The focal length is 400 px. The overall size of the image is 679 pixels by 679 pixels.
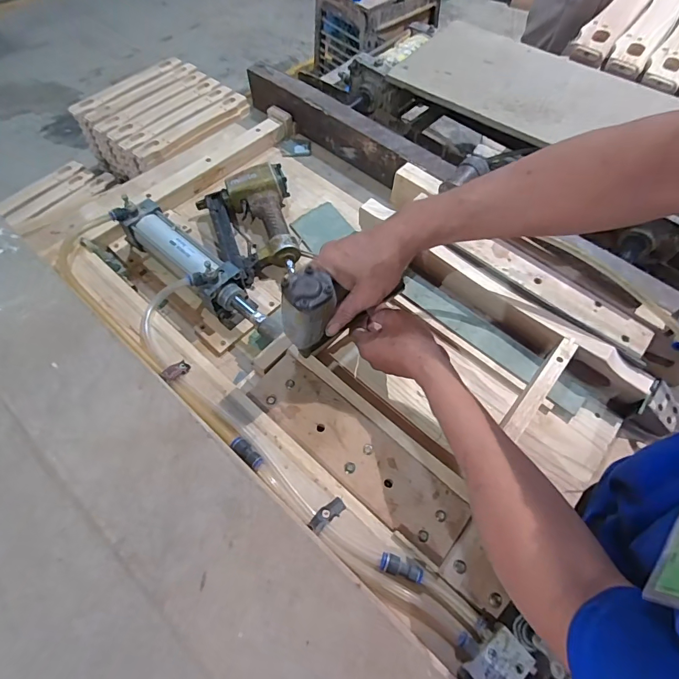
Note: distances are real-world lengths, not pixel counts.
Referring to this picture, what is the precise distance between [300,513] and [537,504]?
22.2cm

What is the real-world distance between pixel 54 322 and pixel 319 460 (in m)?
0.328

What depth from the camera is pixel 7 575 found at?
1.054 ft

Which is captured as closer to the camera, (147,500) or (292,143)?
(147,500)

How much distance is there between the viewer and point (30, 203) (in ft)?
4.887

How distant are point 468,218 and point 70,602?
469 millimetres

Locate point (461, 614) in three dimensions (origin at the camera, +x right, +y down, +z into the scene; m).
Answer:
(0.115, 0.260, 0.378)

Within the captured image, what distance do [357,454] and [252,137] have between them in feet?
2.219

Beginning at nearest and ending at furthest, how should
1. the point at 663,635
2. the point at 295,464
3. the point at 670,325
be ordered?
the point at 663,635 → the point at 295,464 → the point at 670,325

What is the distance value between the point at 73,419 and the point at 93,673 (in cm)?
20.5

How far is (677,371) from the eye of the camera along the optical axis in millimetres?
578

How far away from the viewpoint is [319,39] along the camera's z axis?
2073 millimetres

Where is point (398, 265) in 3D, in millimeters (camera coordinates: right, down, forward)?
(60, -76, 411)

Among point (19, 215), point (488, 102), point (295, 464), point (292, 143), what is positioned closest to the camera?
point (295, 464)

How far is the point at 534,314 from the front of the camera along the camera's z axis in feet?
1.882

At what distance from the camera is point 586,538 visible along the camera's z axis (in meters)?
0.321

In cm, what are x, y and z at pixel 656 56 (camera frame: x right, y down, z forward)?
(63.4, -56.6, 79.8)

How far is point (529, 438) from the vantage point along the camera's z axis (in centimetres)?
54.0

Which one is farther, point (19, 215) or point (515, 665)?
point (19, 215)

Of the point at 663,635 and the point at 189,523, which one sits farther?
the point at 189,523

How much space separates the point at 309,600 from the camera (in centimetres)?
31.8

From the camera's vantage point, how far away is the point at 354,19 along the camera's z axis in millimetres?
1851

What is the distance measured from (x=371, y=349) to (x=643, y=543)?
29.5cm
